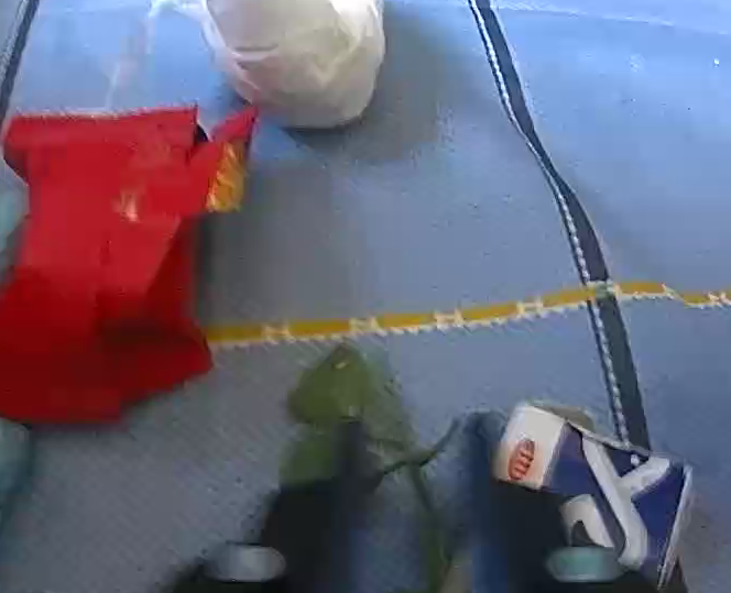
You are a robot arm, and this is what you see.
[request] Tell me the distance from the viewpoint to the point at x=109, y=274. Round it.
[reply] 5 inches
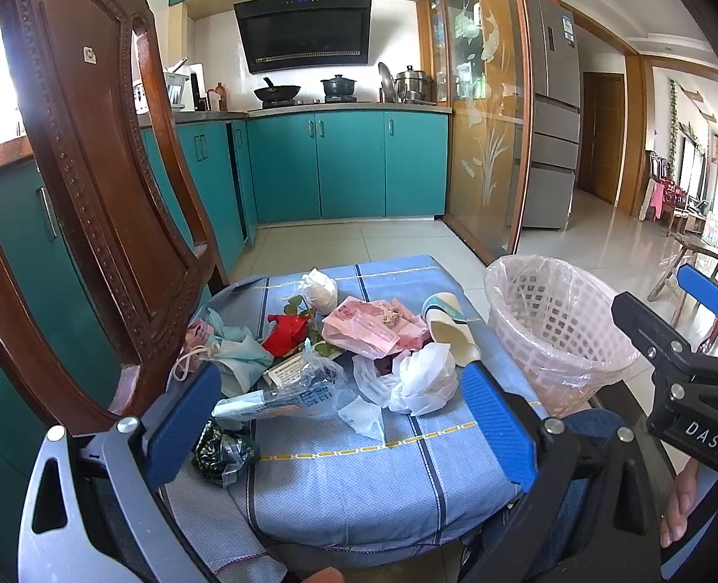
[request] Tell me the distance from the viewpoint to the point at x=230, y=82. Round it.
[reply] 66 inches
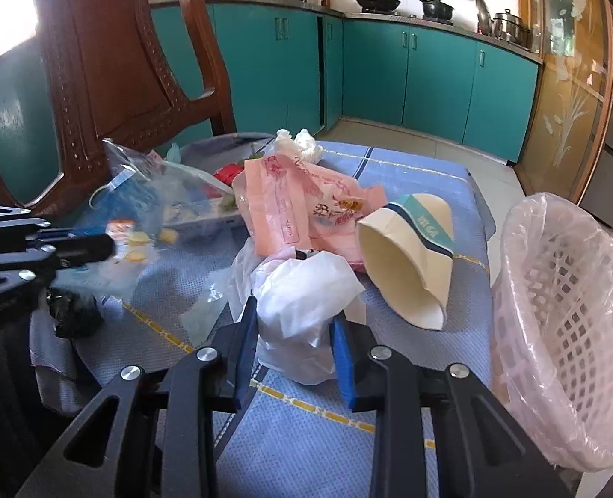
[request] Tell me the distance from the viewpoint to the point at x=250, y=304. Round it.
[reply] 4 inches
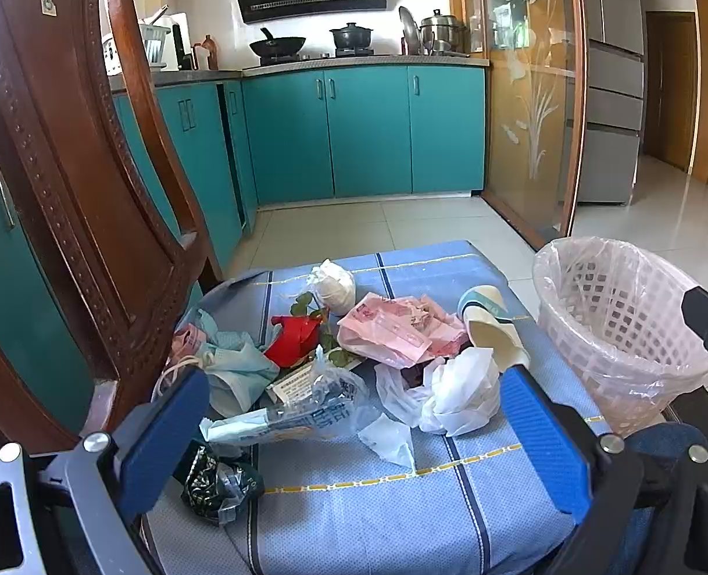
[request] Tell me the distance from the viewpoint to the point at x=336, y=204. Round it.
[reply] 76 inches
